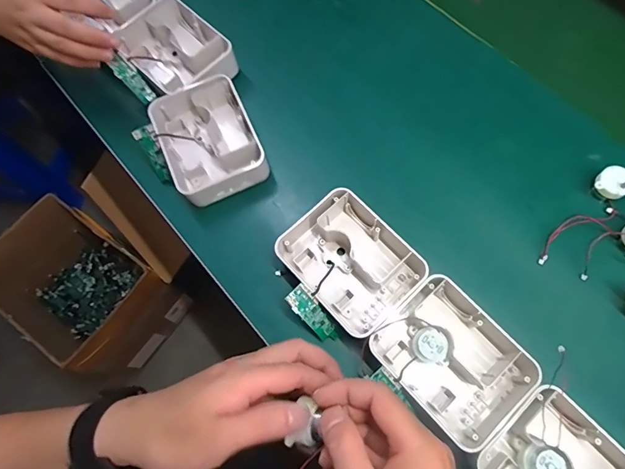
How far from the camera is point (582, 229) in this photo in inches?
15.63

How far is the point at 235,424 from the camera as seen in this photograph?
26.7cm

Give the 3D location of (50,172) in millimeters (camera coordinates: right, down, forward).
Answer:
(-802, -191, 1280)

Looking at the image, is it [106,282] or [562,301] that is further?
[106,282]

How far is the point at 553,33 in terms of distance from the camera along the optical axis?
0.56 metres

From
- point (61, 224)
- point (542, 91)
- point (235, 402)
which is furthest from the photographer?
point (61, 224)

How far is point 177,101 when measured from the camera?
18.71 inches

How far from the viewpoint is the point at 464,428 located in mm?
362

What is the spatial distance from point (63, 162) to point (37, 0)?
0.96 metres

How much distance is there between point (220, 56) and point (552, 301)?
452 millimetres

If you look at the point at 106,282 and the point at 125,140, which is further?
the point at 106,282

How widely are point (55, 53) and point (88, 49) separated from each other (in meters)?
0.04

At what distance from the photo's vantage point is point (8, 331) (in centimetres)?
147.2

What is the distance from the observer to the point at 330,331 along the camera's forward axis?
39.6cm

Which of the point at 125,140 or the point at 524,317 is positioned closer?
the point at 524,317

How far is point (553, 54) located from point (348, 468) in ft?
2.02

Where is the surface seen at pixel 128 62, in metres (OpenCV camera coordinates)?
(-0.217, -0.204, 0.491)

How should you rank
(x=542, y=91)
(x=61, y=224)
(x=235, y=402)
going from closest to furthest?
(x=235, y=402)
(x=542, y=91)
(x=61, y=224)

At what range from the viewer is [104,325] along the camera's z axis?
0.85 meters

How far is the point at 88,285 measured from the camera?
1.08 metres

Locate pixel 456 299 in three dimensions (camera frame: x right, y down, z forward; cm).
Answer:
(13.6, 6.1, 37.6)

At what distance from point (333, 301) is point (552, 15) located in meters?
0.51

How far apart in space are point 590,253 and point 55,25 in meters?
0.60
